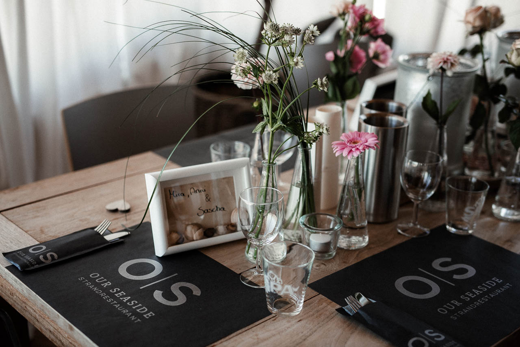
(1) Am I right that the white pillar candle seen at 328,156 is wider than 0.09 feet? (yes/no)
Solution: yes
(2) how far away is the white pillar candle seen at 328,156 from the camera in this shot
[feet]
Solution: approx. 4.5 feet
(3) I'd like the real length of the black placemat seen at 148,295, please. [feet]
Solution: approx. 1.2 feet
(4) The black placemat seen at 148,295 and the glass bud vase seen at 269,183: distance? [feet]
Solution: approx. 0.8 feet
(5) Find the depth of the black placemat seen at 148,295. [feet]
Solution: approx. 3.7 feet
